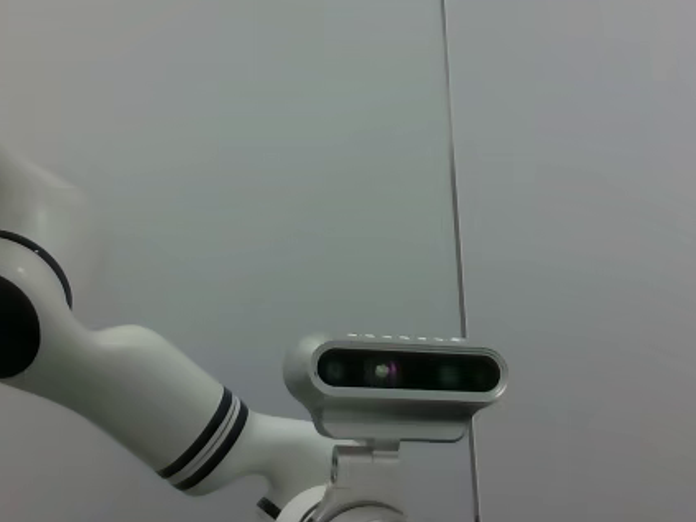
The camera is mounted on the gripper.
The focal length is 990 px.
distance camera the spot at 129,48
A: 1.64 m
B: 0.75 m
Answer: B
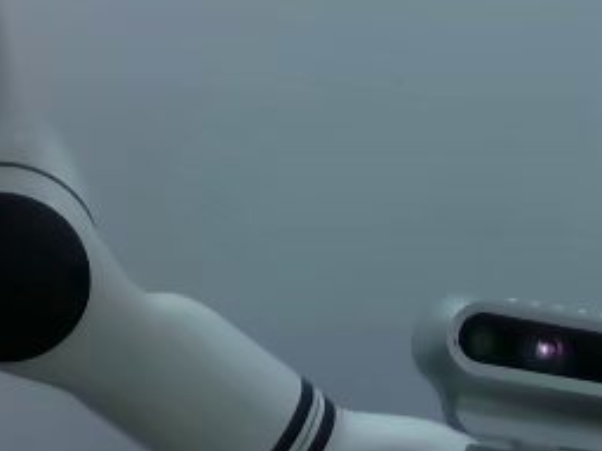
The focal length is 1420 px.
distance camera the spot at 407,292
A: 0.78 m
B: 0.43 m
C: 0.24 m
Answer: A
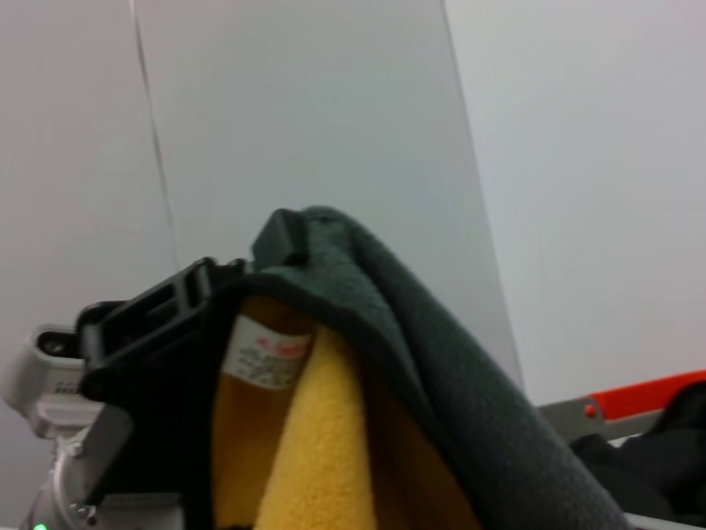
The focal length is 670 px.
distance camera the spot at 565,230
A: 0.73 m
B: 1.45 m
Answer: A
